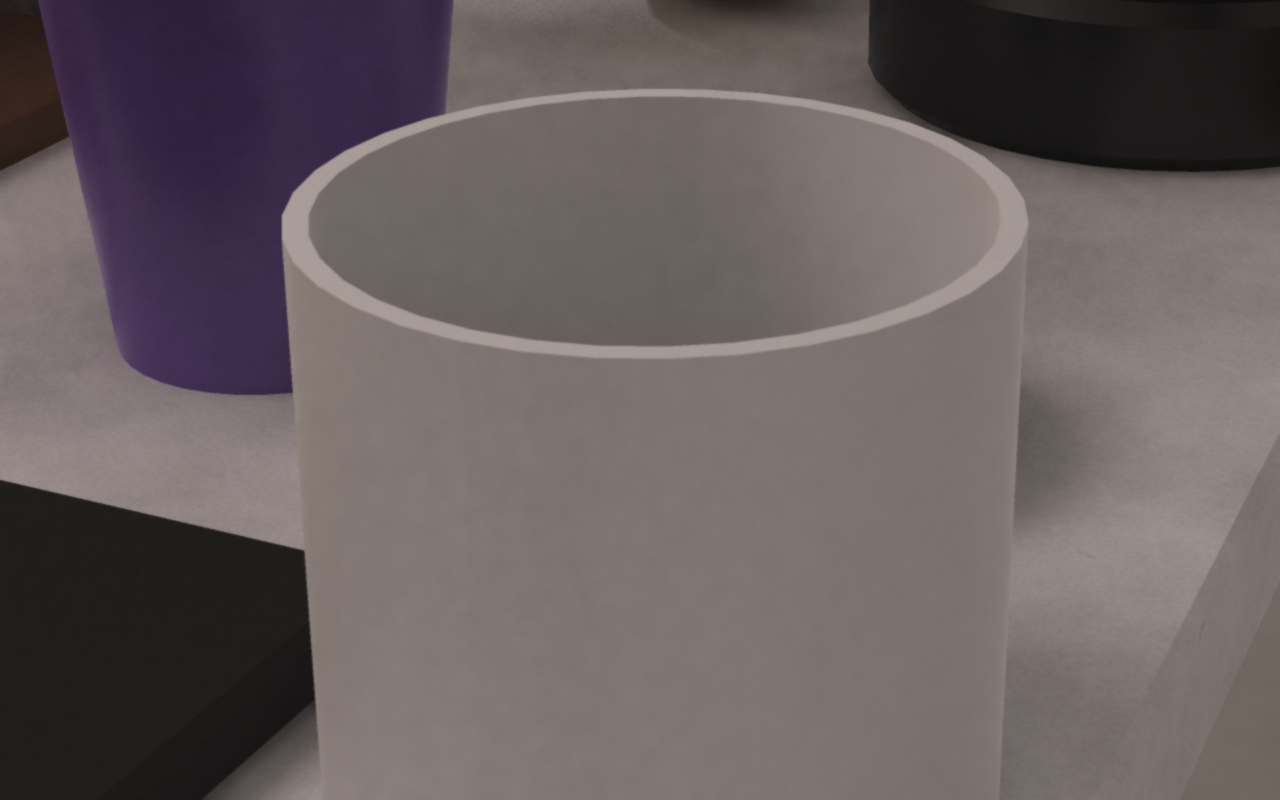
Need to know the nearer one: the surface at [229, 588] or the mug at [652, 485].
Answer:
mug at [652, 485]
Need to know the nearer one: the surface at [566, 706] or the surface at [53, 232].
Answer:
surface at [566, 706]
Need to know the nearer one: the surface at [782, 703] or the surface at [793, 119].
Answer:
surface at [782, 703]
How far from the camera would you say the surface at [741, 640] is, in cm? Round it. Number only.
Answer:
29
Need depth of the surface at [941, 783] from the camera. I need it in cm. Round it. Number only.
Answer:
31
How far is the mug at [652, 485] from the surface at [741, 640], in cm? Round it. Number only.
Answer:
2
